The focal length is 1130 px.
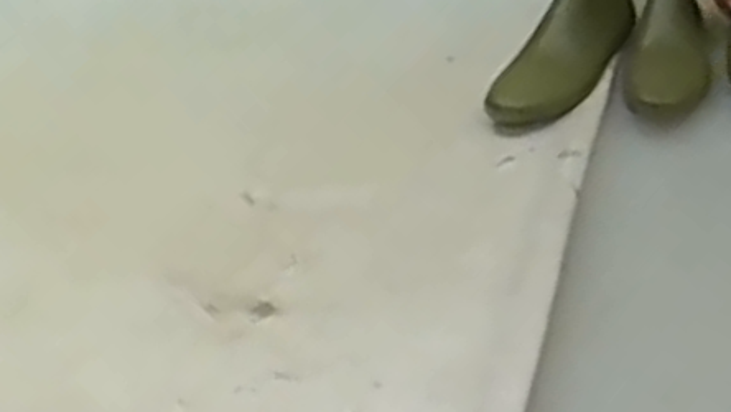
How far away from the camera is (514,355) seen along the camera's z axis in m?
0.877

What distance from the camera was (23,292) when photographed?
1.042 metres

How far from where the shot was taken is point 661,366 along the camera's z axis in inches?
32.90

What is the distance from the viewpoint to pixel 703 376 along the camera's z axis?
2.713 ft

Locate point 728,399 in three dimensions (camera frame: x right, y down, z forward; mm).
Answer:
(266, 143, 810)

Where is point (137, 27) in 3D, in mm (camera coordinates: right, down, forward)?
(-297, -239, 1558)

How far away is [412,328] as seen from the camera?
0.923 m

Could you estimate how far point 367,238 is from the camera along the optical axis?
104.1 cm

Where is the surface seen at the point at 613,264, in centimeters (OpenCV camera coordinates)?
(20.8, 5.0, 93.8)

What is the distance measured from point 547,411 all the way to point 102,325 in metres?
0.380

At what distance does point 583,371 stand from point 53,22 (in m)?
0.999

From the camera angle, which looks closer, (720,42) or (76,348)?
(76,348)

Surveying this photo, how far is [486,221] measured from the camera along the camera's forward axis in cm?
102.8

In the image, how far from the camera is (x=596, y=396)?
836mm

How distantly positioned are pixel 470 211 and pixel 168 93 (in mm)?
652

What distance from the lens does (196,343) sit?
0.948m

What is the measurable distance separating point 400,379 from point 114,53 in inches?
33.41

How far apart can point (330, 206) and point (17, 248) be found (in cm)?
27.8

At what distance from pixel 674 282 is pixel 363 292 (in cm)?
26.1
